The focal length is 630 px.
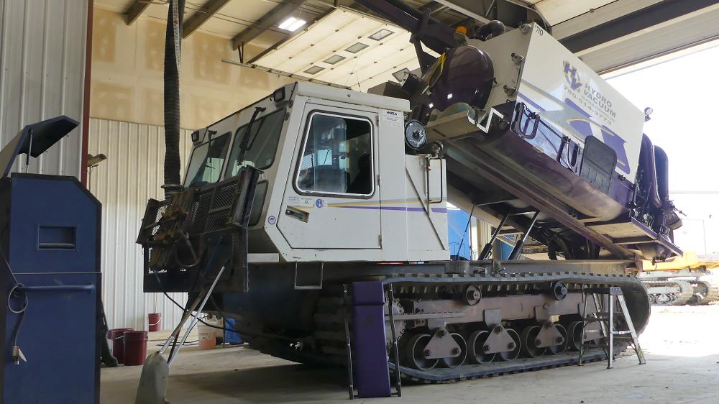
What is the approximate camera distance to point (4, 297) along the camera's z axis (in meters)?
4.35

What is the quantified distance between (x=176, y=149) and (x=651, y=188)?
6.47m

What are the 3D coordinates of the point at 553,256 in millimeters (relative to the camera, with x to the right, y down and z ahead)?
(2997, 848, 9727)

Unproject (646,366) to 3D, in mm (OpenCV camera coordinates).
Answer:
(3523, 2029, 7762)

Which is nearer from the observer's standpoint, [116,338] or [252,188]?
[252,188]

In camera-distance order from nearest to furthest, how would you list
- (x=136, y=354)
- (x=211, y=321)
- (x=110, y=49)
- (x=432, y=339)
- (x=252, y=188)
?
(x=252, y=188) < (x=432, y=339) < (x=136, y=354) < (x=211, y=321) < (x=110, y=49)

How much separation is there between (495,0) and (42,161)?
30.2ft

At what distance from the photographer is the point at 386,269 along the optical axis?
6.41 metres

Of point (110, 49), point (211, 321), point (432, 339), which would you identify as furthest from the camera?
point (110, 49)

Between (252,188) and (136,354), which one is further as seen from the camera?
(136,354)

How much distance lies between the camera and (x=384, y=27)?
15.0 meters

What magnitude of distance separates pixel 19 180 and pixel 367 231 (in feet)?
9.91

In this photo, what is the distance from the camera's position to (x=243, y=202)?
5.45m

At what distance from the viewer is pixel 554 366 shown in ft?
25.8

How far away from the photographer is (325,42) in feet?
52.2

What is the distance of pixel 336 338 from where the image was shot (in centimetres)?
618

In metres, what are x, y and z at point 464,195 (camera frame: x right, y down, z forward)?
(1.44, -0.09, 8.72)

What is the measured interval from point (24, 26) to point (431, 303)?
240 inches

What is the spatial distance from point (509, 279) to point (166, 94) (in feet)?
15.3

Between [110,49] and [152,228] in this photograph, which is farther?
[110,49]

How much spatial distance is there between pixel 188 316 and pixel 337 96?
2495 mm

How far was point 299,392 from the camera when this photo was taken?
253 inches

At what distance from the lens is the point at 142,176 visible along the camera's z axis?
15695 mm
